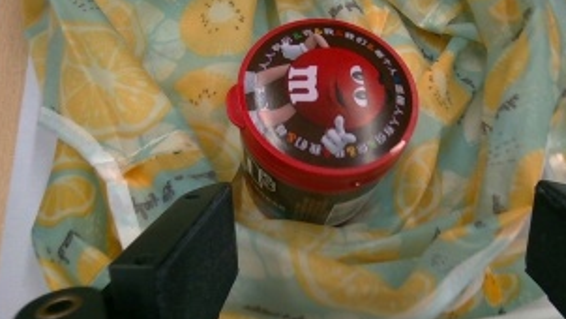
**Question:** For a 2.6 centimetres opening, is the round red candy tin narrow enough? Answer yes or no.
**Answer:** no

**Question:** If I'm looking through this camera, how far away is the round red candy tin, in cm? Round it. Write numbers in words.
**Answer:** fourteen centimetres

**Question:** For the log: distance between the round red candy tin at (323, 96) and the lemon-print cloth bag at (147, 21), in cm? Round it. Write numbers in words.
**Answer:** twelve centimetres

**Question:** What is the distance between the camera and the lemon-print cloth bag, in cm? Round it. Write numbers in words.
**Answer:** twenty centimetres

